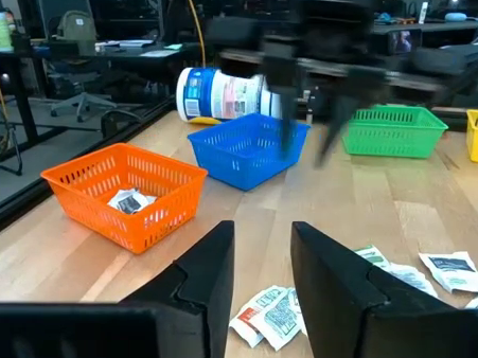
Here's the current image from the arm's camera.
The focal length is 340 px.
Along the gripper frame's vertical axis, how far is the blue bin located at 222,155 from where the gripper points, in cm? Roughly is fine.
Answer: 7 centimetres down
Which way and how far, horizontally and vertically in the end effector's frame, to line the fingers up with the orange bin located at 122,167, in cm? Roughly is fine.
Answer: 16 centimetres to the left, then 9 centimetres down
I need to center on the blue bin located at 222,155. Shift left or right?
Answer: left
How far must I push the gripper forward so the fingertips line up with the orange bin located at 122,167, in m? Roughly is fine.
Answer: 0.34 metres
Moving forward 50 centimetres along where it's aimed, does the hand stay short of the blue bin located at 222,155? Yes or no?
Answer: no
